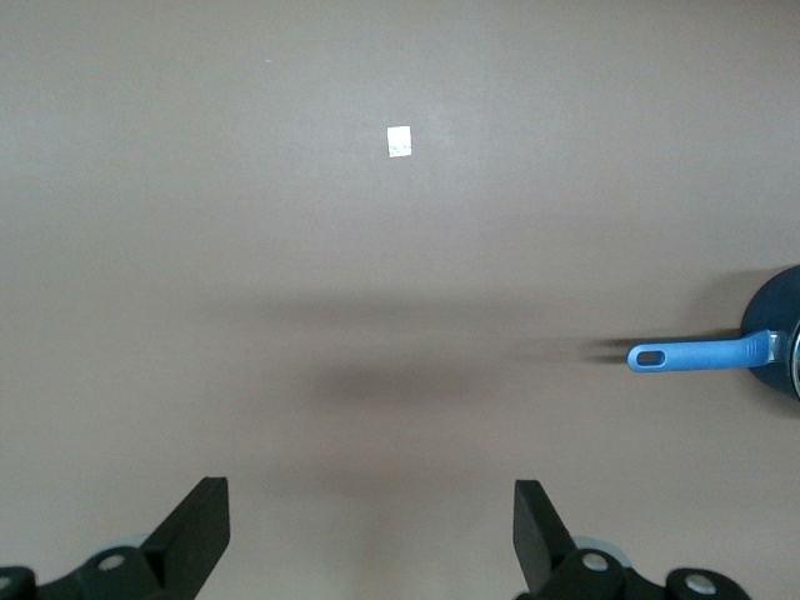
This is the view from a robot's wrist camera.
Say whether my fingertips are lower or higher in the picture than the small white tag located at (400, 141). Lower
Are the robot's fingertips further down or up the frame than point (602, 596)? Up
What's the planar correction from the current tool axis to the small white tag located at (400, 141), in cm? Right: 0.6 centimetres, then up: 20.6 centimetres
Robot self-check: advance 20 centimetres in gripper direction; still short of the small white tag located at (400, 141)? Yes
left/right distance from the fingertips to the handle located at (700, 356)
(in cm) Right: 31.0 centimetres
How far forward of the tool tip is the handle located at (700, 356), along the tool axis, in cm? 32.2 centimetres
